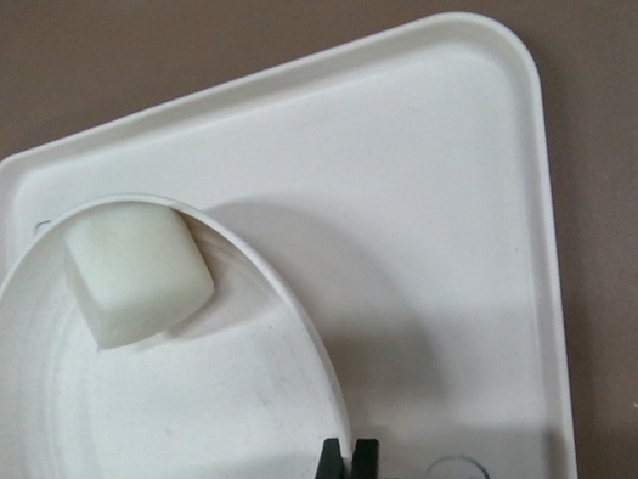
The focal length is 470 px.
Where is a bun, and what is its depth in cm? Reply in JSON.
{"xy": [136, 274], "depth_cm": 16.9}
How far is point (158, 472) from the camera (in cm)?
20.4
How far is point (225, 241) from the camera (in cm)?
18.3
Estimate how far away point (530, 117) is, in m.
0.16
